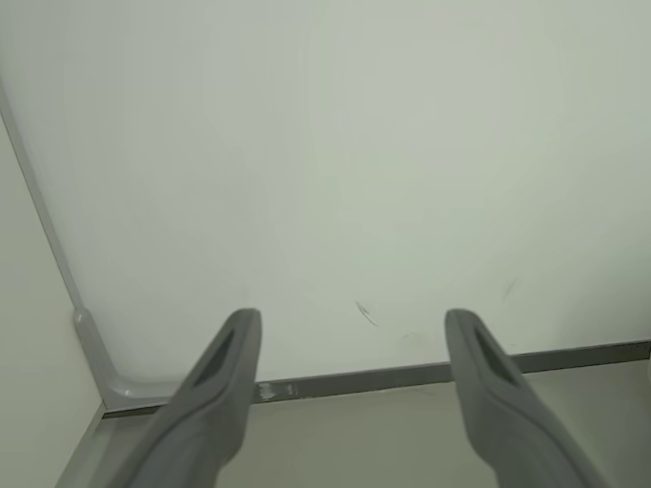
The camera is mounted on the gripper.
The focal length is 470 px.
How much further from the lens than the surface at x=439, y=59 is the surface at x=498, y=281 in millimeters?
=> approximately 126 mm
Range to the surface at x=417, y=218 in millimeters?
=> approximately 814 mm
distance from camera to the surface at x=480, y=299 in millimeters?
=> approximately 865 mm
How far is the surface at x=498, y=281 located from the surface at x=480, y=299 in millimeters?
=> approximately 47 mm
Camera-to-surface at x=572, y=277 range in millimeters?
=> approximately 847 mm
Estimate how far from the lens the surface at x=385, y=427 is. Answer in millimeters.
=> approximately 834 mm
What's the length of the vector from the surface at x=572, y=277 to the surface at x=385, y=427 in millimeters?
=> approximately 458 mm
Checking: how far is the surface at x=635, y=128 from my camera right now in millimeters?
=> approximately 748 mm
